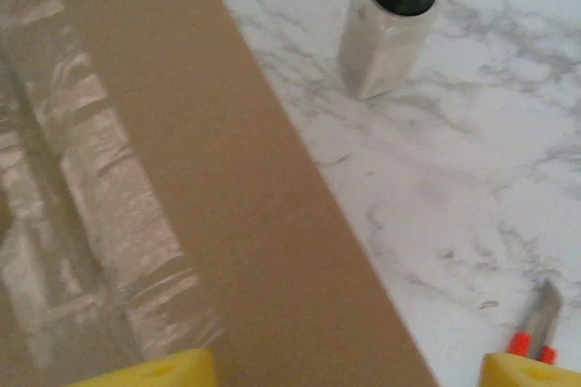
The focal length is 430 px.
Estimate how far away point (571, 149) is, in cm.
35.1
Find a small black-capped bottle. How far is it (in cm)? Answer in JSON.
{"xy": [388, 23], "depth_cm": 24.7}
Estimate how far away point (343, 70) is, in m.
0.324
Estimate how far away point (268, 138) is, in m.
0.133
